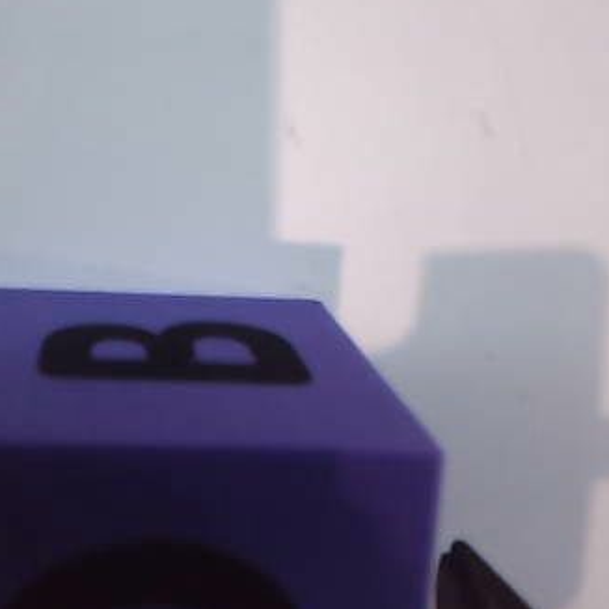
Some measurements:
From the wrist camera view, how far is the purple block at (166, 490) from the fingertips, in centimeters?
roughly 2.2 centimeters

